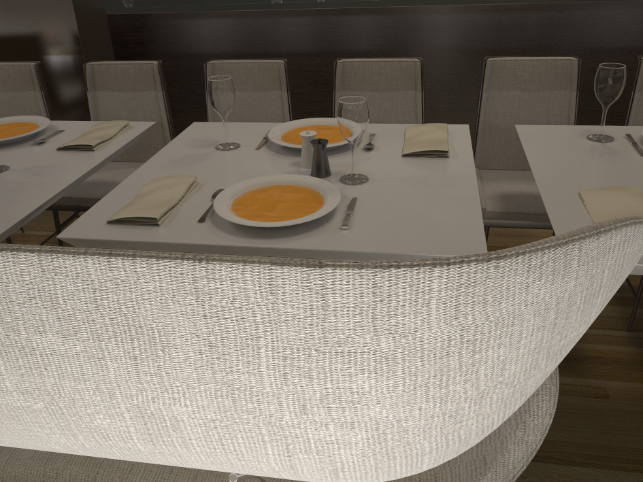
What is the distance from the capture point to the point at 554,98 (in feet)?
7.73

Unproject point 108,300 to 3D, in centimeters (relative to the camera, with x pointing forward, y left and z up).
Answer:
(68, 24, -7)

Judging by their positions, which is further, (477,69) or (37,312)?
(477,69)

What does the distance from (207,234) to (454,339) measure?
89 centimetres

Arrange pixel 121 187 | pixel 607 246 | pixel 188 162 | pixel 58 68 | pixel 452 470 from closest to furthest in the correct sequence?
pixel 607 246 → pixel 452 470 → pixel 121 187 → pixel 188 162 → pixel 58 68

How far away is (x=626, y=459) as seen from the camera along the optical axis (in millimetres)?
1747

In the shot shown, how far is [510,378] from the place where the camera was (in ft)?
2.35

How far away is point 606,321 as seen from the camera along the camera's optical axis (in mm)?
2318

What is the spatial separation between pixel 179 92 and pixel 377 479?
333 centimetres

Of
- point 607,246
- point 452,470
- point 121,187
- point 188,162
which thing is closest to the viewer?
point 607,246

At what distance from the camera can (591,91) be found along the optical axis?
3323 mm

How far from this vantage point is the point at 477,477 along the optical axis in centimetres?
109

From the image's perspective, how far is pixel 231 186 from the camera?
1.60m

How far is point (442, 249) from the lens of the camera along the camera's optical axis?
4.32ft

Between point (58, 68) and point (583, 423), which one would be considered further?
point (58, 68)

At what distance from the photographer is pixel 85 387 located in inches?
29.4

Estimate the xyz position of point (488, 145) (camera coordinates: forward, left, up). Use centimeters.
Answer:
(247, -69, 39)

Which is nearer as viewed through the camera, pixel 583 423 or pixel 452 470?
pixel 452 470

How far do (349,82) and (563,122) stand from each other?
869mm

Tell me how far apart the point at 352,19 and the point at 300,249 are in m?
2.38

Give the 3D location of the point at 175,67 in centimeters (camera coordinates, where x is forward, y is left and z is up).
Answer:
(367, 90, 107)

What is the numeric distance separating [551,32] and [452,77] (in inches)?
22.2

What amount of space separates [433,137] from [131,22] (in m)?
2.44
